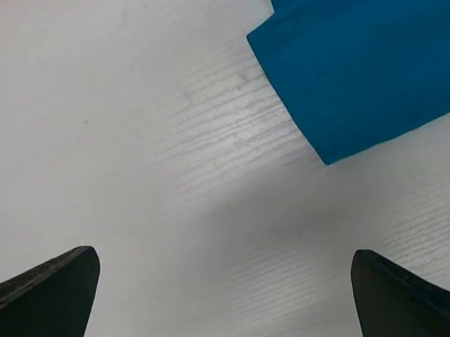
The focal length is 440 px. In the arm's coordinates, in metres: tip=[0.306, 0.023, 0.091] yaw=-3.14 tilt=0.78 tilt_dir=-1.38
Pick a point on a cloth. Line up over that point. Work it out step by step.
Cloth: pixel (394, 28)
Where the gripper would land: (257, 223)
Offset right in the picture ≈ 0.061 m
Offset up in the picture ≈ 0.090 m
Picture right, in the arm's axes = (cos(yaw), sin(yaw)) = (cos(-3.14), sin(-3.14)) = (-1.000, -0.002)
Picture up, in the arm's axes = (-sin(yaw), cos(yaw)) = (0.002, -1.000)
Move = offset right × picture right + offset up × picture up = 0.061 × (-1.000, -0.002) + 0.090 × (0.002, -1.000) = (-0.061, -0.090) m
Goal = tip + move = (0.306, 0.023) + (-0.061, -0.090) = (0.245, -0.067) m
Length of the move = √((-0.061)² + (-0.090)²) = 0.109 m
Already lined up (within 0.02 m)? 0.109 ≥ 0.02, so no
